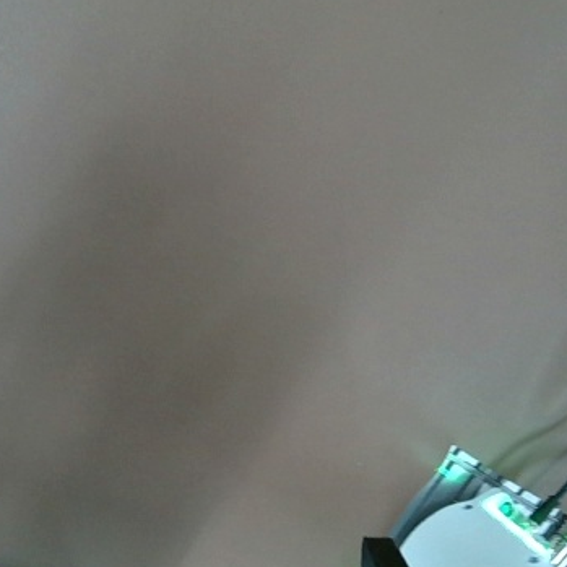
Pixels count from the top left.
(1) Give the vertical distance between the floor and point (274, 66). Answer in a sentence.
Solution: Its height is 0.0 centimetres.
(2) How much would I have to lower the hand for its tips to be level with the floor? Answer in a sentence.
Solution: The tips are 30.7 centimetres up.
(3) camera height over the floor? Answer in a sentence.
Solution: The camera is at 43.8 centimetres.
